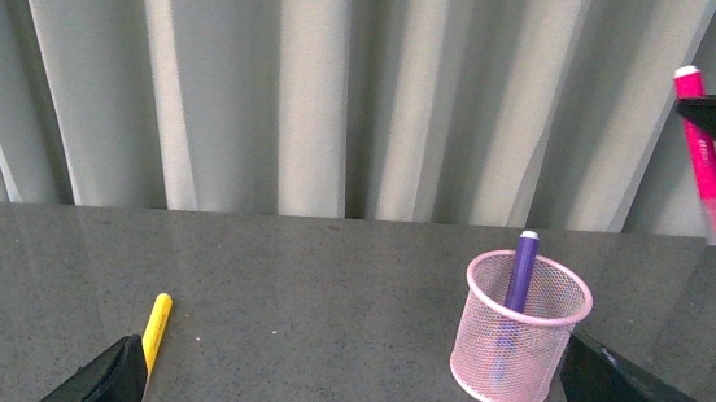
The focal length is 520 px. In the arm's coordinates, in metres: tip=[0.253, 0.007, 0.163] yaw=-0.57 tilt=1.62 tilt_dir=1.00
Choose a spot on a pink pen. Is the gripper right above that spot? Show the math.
Pink pen: pixel (688, 77)
Spot straight below the gripper: below the picture
Error right in the picture: about 0.213 m
Error up in the picture: about 0.224 m
Picture right, in the arm's axes = (cos(yaw), sin(yaw)) = (cos(-0.57), sin(-0.57)) = (0.842, -0.540)
Picture up, in the arm's axes = (-sin(yaw), cos(yaw)) = (0.540, 0.842)
Move = error right * picture right + error up * picture up = 0.213 * (0.842, -0.540) + 0.224 * (0.540, 0.842) = (0.300, 0.074) m
New position = tip + move = (0.253, 0.007) + (0.300, 0.074) = (0.553, 0.081) m
Length of the move = sqrt(0.300^2 + 0.074^2) = 0.309 m
Lined up (within 0.02 m)? 0.309 >= 0.02, so no
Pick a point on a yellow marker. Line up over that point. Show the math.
Yellow marker: pixel (152, 336)
Spot straight below the gripper: below the picture
Error right in the picture: about -0.131 m
Error up in the picture: about 0.282 m
Picture right, in the arm's axes = (cos(yaw), sin(yaw)) = (cos(-0.57), sin(-0.57)) = (0.842, -0.540)
Picture up, in the arm's axes = (-sin(yaw), cos(yaw)) = (0.540, 0.842)
Move = error right * picture right + error up * picture up = -0.131 * (0.842, -0.540) + 0.282 * (0.540, 0.842) = (0.042, 0.308) m
New position = tip + move = (0.253, 0.007) + (0.042, 0.308) = (0.295, 0.315) m
Length of the move = sqrt(0.042^2 + 0.308^2) = 0.311 m
Already lined up (within 0.02 m)? 0.311 >= 0.02, so no
